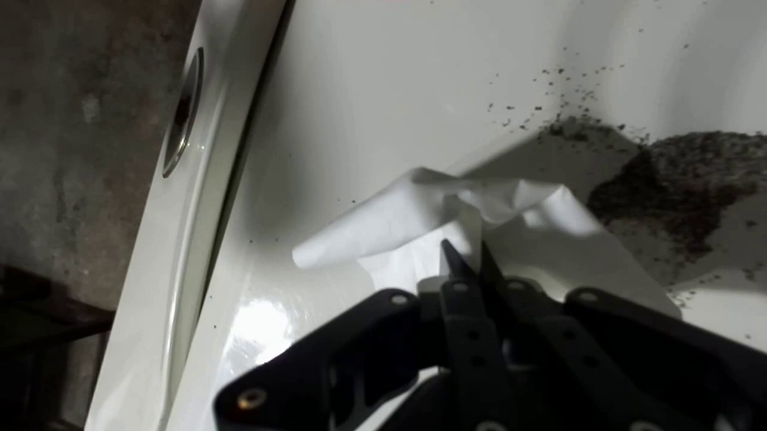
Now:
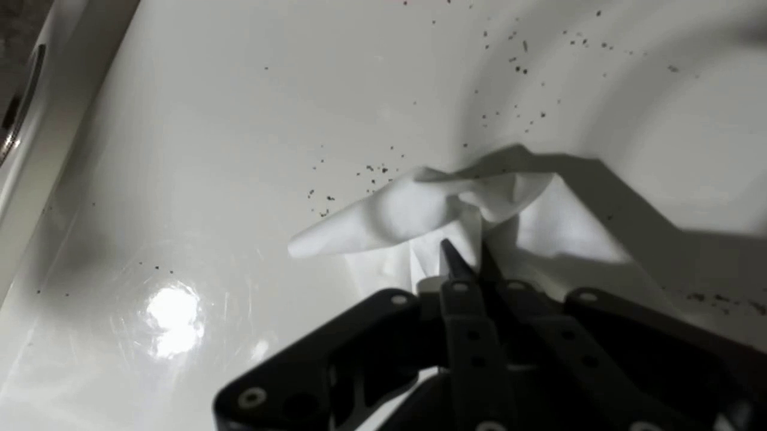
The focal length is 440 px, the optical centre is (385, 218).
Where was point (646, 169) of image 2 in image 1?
out of view
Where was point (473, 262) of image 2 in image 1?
moved
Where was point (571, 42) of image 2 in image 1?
out of view
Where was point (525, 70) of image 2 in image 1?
out of view
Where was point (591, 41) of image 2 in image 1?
out of view
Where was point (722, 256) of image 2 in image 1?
out of view
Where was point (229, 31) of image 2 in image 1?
out of view
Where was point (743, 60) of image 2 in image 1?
out of view
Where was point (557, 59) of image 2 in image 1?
out of view
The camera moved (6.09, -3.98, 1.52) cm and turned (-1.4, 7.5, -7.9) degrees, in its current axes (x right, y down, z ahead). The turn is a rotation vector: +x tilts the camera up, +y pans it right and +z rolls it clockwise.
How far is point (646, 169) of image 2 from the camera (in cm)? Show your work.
Match in image 1: out of view, so can't triangulate
Depth ≈ 16.3 cm
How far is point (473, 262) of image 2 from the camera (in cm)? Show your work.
Match in image 1: it moved, so can't triangulate
Depth ≈ 14.6 cm
